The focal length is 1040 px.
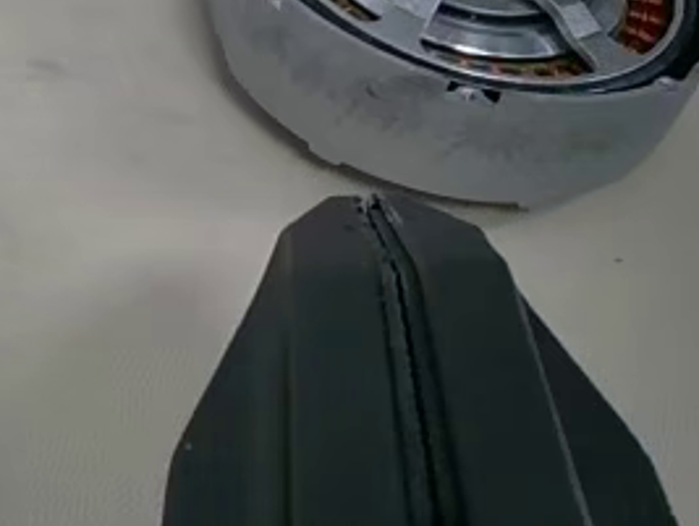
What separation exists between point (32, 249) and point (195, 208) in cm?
2.6

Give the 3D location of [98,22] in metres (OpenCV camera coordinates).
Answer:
(-0.044, -0.042, 0.175)

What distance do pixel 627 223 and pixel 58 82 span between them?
0.324 ft

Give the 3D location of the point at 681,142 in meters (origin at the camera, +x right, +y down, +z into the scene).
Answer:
(0.062, -0.023, 0.198)

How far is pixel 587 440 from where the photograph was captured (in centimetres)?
6.8

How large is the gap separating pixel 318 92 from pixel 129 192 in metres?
0.033

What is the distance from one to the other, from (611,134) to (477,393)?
111mm

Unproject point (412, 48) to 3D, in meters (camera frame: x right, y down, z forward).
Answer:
(0.010, -0.033, 0.156)

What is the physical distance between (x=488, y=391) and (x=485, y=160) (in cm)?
10.2

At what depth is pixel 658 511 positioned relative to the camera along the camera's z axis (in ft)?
0.215

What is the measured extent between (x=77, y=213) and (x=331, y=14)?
0.049 metres

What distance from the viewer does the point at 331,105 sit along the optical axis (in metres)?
0.162

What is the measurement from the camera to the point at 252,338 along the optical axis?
0.248 feet

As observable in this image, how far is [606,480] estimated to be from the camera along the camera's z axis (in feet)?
0.217

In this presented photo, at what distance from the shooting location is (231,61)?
172 millimetres

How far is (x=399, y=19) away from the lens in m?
0.159

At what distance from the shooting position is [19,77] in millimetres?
162

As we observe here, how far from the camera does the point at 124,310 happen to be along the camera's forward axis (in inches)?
5.61
